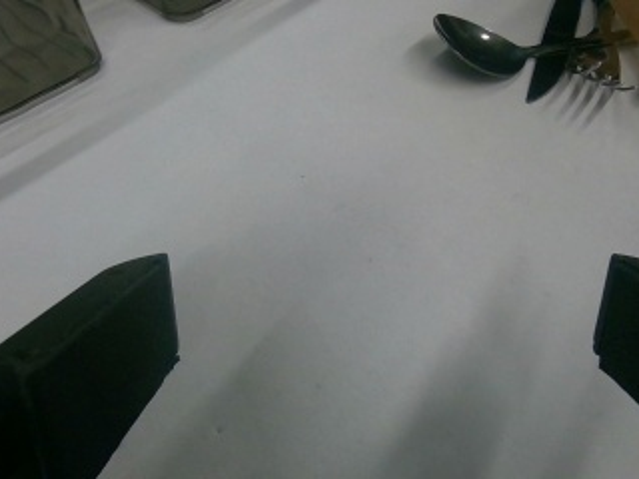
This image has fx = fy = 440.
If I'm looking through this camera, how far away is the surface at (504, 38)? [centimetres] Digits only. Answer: 19.2
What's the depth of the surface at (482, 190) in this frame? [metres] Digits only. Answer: 0.156
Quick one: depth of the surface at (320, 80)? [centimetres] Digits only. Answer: 18.3
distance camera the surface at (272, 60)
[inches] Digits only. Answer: 7.4
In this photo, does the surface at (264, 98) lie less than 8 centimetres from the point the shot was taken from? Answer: No.
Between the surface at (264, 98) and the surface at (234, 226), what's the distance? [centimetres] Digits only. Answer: 6.2
